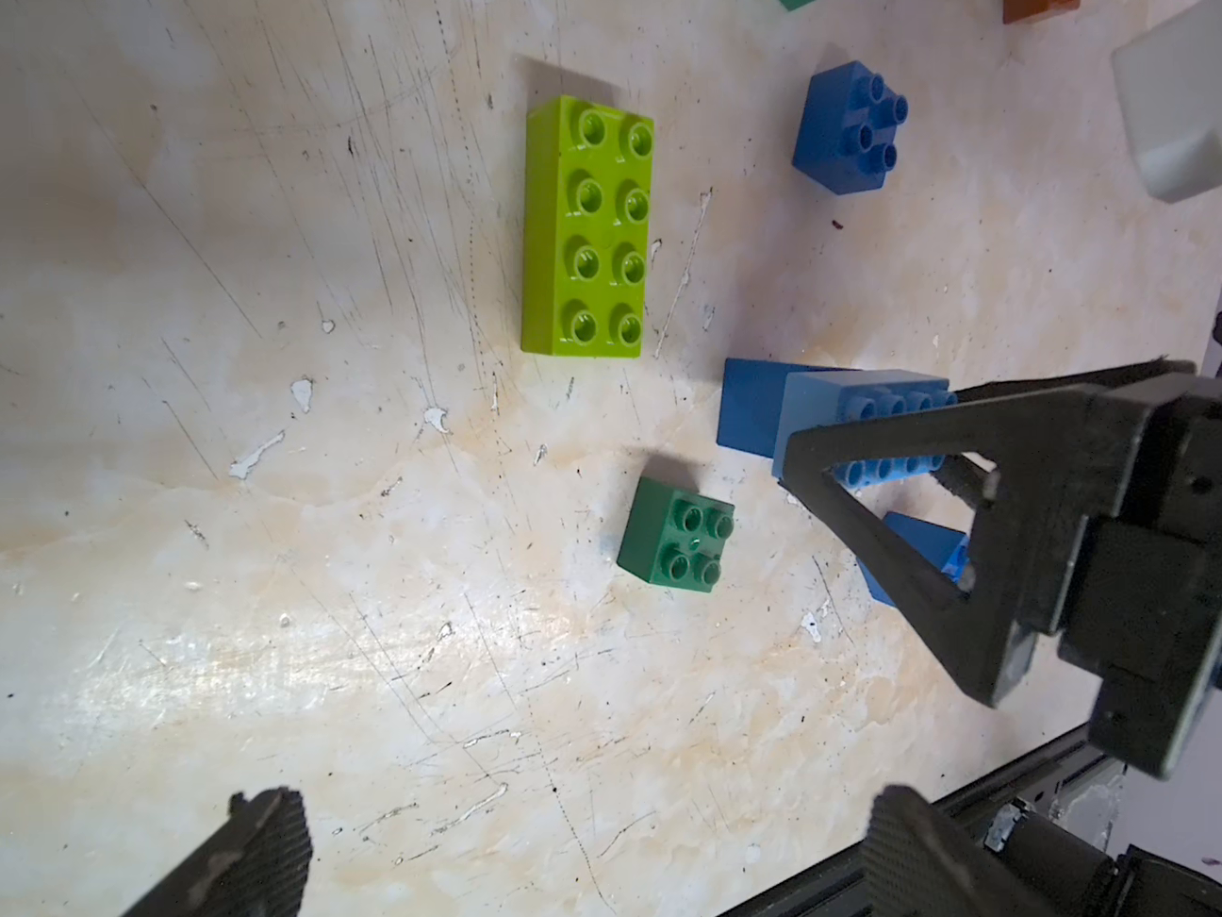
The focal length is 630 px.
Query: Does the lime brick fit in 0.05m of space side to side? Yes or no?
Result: Yes
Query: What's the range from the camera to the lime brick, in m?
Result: 0.175
